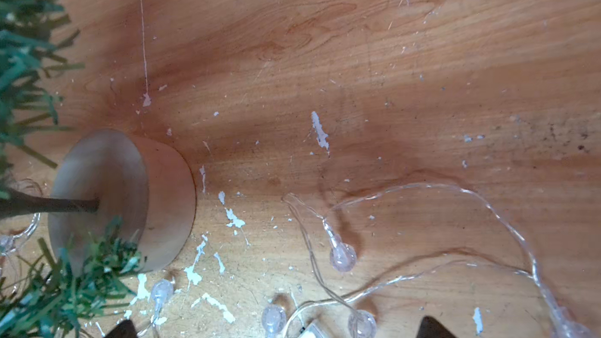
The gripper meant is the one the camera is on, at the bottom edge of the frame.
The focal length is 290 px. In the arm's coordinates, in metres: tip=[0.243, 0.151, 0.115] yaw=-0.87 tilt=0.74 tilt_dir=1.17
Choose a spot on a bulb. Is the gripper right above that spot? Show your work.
Bulb: at (367, 325)
Spot straight below the gripper: (340, 281)
Offset right in the picture ≈ 0.015 m
Offset up in the picture ≈ -0.022 m
Picture right, in the arm's axes = (cos(yaw), sin(yaw)) = (cos(-0.87), sin(-0.87)) = (0.645, -0.764)
Picture up, in the arm's axes = (-sin(yaw), cos(yaw)) = (0.764, 0.645)
Move = offset right × picture right + offset up × picture up = 0.015 × (0.645, -0.764) + (-0.022) × (0.764, 0.645) = (-0.007, -0.026) m
New position = tip + move = (0.243, 0.151) + (-0.007, -0.026) = (0.236, 0.125) m
Length of the move = √((-0.007)² + (-0.026)²) = 0.027 m
Lined up (within 0.02 m)? 0.027 ≥ 0.02, so no
